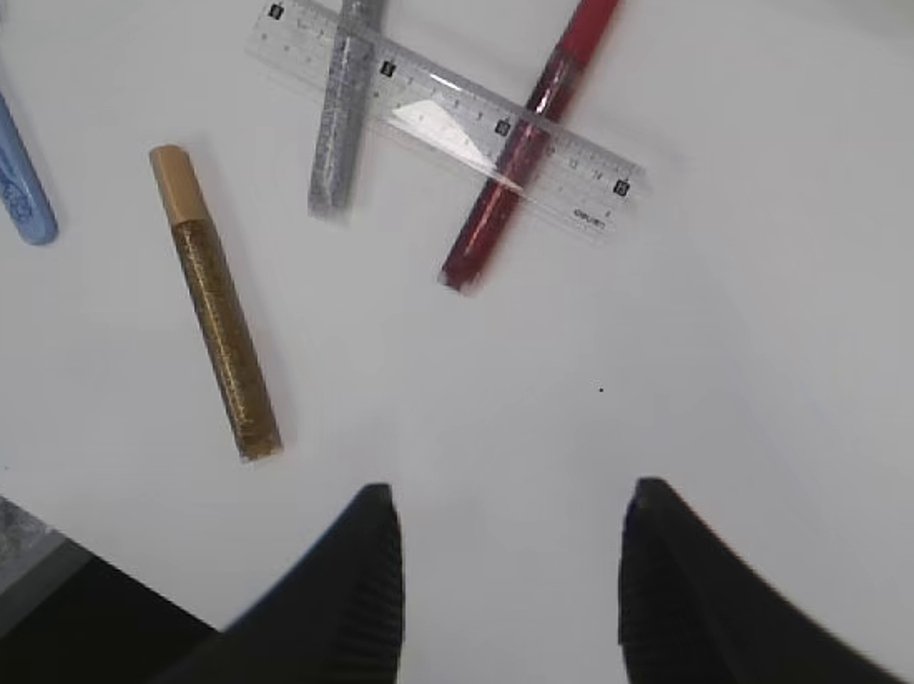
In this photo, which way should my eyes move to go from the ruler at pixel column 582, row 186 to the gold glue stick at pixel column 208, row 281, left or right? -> left
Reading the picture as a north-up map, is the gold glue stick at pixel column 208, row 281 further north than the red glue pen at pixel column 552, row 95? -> no
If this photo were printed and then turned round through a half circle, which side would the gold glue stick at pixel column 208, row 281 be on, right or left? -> right
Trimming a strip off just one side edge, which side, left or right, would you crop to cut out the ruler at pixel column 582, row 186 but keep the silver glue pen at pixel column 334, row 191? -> right
